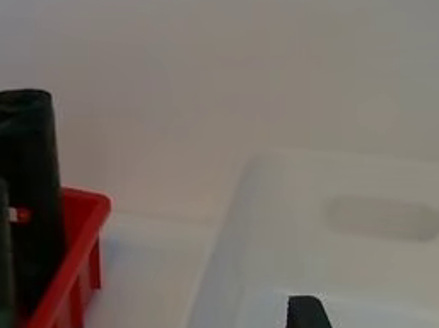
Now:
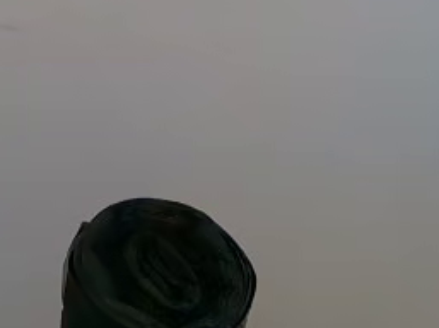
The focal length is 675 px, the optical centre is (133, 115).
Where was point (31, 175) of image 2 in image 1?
out of view
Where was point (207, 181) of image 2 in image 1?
out of view
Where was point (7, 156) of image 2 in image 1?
out of view
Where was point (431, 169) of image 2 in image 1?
out of view
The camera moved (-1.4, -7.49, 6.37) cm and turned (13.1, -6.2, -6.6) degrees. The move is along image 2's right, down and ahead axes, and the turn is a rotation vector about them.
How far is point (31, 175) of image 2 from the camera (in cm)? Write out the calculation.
Match in image 1: out of view, so can't triangulate
Depth by eye ≈ 53.1 cm
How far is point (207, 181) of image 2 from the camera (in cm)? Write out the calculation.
Match in image 1: out of view, so can't triangulate
Depth by eye ≈ 47.6 cm
